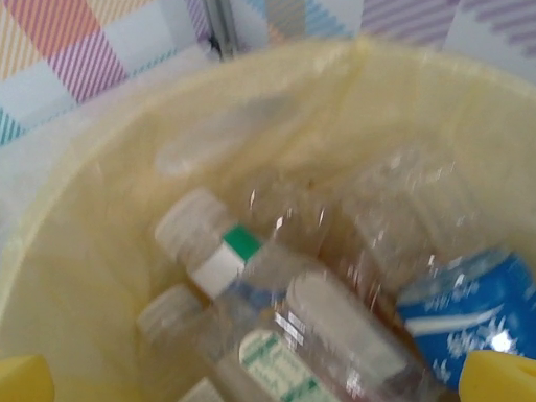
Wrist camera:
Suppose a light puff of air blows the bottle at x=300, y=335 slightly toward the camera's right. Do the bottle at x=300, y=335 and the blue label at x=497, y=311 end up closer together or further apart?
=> closer together
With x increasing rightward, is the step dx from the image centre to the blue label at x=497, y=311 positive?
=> yes
